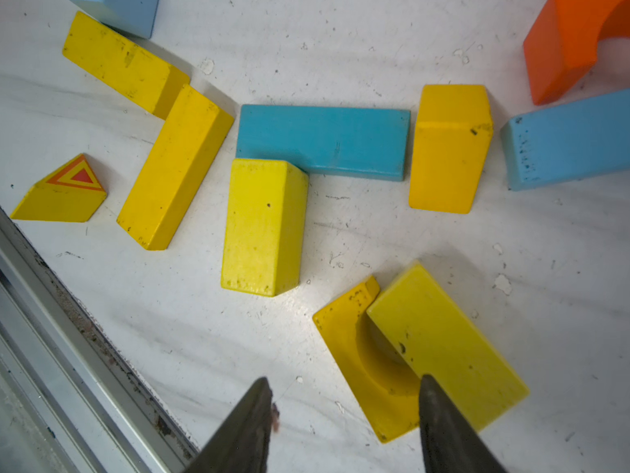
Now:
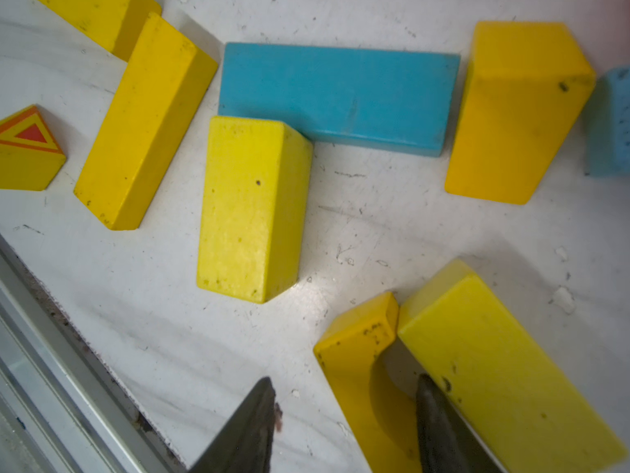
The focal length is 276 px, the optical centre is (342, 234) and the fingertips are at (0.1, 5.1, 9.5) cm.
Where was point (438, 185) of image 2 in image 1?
[404, 202]
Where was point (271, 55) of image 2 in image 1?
[276, 113]
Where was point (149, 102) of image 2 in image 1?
[181, 149]
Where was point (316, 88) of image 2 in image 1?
[309, 135]
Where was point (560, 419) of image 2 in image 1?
[482, 369]
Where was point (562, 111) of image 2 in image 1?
[478, 147]
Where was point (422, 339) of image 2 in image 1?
[384, 314]
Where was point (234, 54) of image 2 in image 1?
[248, 112]
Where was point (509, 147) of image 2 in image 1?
[448, 172]
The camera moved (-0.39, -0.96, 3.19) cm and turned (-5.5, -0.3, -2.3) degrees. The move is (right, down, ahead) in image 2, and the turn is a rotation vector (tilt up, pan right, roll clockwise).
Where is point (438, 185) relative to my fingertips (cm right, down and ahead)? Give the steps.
Same point in image 1: (404, 202)
Lens distortion: small
Corrected for the turn = (404, 202) rotated by (5.5, 0.3, 2.3) degrees = (408, 177)
Shift in x = 408 - 438 = -30 px
Pixels from centre = 408 - 342 = 66 px
Depth = (focal length * move right - pixels from centre * move ahead) / shift = (276 * (-0.39) - 66 * 3.19) / (-30) = (-107.64 - 210.54) / (-30) = -318.18 / (-30) = 10.6 cm
Right of the camera: about 3.7 cm
Down from the camera: about -1.7 cm
Offset = (right, down, depth) - fingertips = (3.7, -1.7, 10.6) - (0.1, 5.1, 9.5) = (3.6, -6.8, 1.1) cm
If I closed now, would that point be between the fingertips? no
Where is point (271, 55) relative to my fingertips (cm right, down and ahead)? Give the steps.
Same point in image 1: (276, 113)
Lens distortion: small
Corrected for the turn = (276, 113) rotated by (5.5, 0.3, 2.3) degrees = (280, 77)
Shift in y = 77 - 55 = 22 px
Pixels from centre = 77 - 234 = -157 px
Depth = (focal length * move down - pixels from centre * move ahead) / shift = (276 * (-0.96) - (-157) * 3.19) / 22 = (-264.96 - (-500.83)) / 22 = 235.87 / 22 = 10.7 cm
Right of the camera: about -2.7 cm
Down from the camera: about -6.5 cm
Offset = (right, down, depth) - fingertips = (-2.7, -6.5, 10.7) - (0.1, 5.1, 9.5) = (-2.8, -11.6, 1.2) cm
If I closed now, would that point be between the fingertips? no
